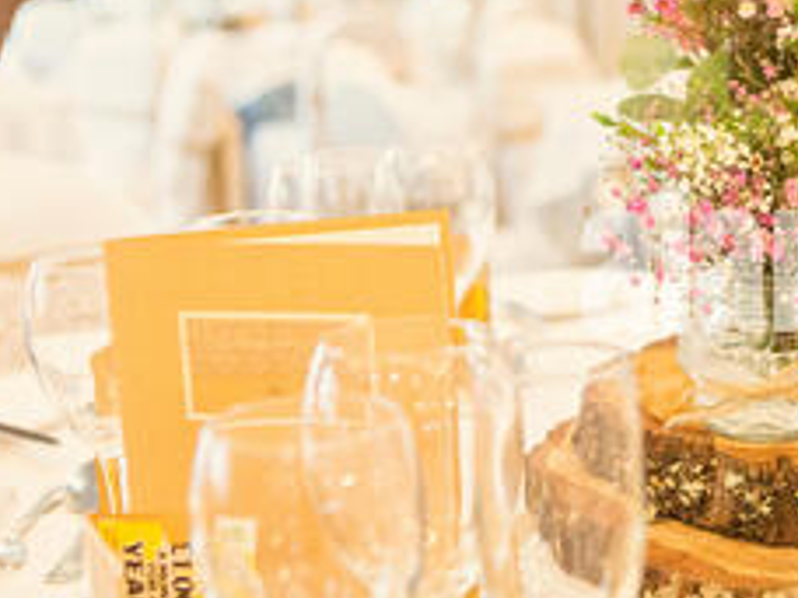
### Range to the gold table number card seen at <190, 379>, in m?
1.129 m.

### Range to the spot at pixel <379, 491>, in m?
0.942 m.

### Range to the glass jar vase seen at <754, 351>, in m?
1.234 m.

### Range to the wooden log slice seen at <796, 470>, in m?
1.192 m.

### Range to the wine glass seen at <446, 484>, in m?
1.042 m.

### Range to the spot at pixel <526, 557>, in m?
0.968 m.

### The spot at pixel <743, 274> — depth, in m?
1.229 m.

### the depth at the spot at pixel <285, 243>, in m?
1.122 m.

